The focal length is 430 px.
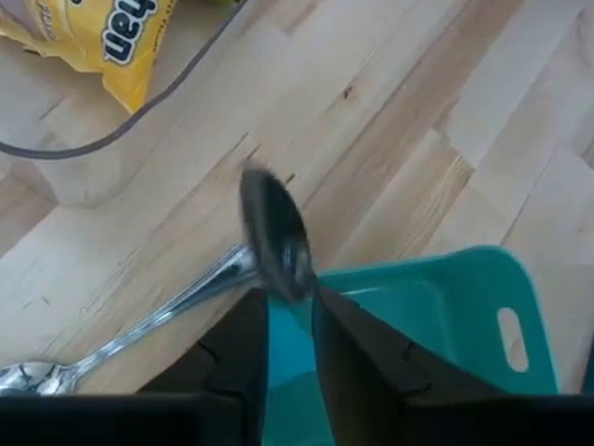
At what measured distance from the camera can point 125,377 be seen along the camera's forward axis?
0.671ft

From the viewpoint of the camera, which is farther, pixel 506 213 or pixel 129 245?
pixel 506 213

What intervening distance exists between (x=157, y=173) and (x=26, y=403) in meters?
0.211

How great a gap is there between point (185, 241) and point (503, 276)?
0.166 m

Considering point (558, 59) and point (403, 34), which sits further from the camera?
point (558, 59)

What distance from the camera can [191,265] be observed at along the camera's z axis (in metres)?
0.228

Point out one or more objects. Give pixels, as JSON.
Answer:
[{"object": "blurred metal spoon", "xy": [278, 245]}]

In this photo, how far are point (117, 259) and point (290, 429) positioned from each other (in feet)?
0.416

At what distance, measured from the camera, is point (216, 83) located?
255mm

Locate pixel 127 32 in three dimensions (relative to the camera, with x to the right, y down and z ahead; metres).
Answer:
(-0.074, -0.083, 0.183)

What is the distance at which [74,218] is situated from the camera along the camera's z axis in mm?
211

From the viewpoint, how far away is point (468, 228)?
0.987 ft

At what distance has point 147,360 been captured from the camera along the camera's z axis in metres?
0.210

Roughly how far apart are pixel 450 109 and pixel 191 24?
0.184 meters

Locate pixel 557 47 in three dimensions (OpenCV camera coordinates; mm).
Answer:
(209, -141, 372)

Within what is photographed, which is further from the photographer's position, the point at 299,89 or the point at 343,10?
the point at 343,10

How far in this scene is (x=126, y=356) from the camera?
207 millimetres

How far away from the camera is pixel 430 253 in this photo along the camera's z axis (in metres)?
0.285
